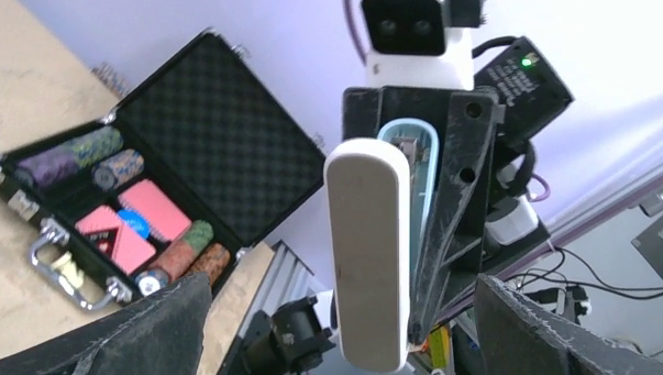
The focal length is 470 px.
1. Which lies at a shorter distance from the camera: the point at 320,302 or the point at 134,29?
The point at 320,302.
2. Guess how far the stapler at 368,256 is from the lens.
16.9 centimetres.
3. Quick sanity check: the point at 89,152 more than 30 centimetres out from the camera?
Yes.
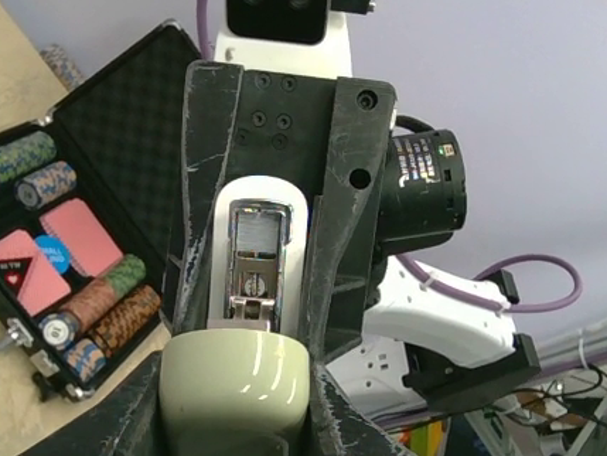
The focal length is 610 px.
4. Which lies at a shorter distance from the camera: the metal channel at 256,266 or the point at 606,82?
The metal channel at 256,266.
5. Guess how far the point at 96,320 is from the lens.
69.1 centimetres.
6. Quick sanity check: the point at 341,115 more than 10 centimetres out from the camera?
Yes.
